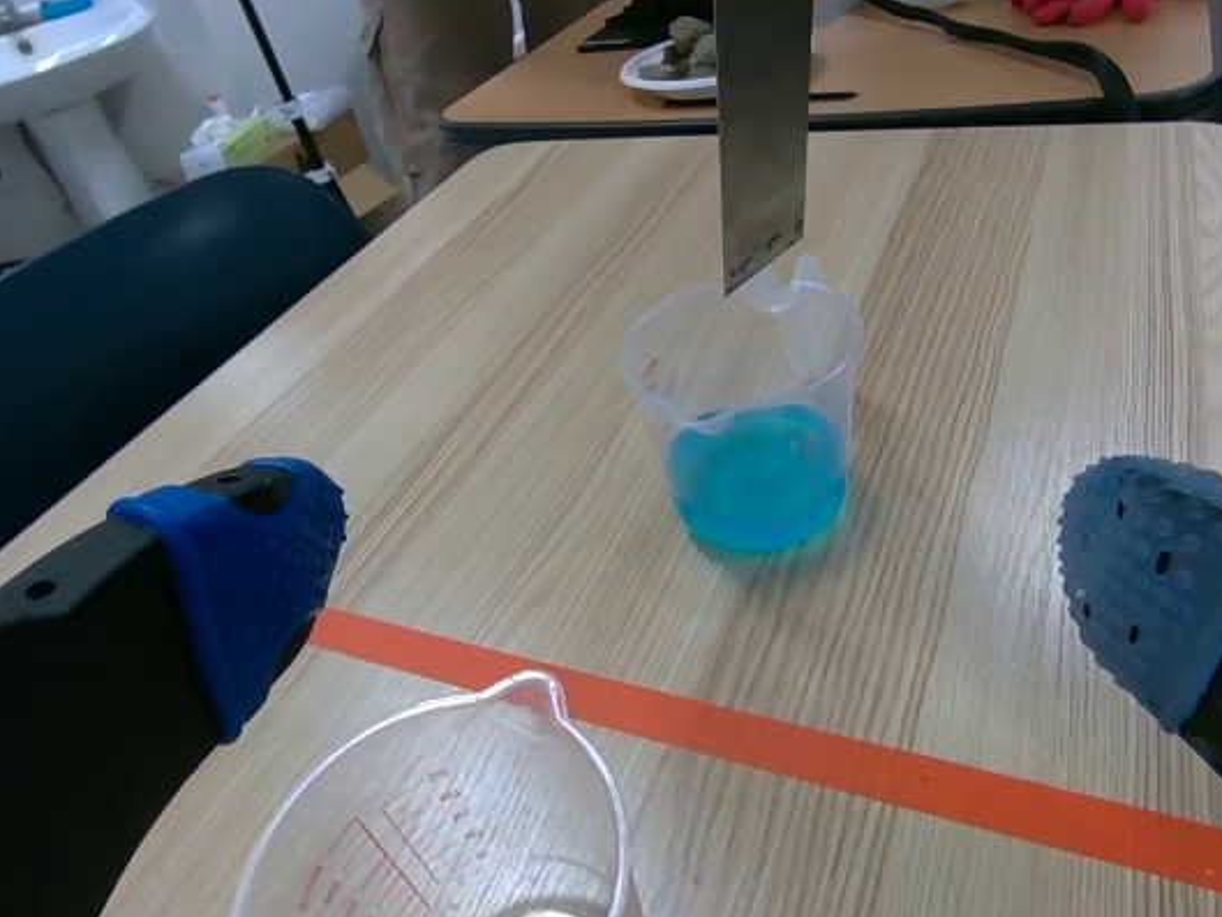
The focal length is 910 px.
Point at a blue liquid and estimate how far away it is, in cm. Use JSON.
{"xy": [758, 486], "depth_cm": 35.1}
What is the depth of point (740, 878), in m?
0.277
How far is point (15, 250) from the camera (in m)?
2.206
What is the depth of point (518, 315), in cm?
57.7
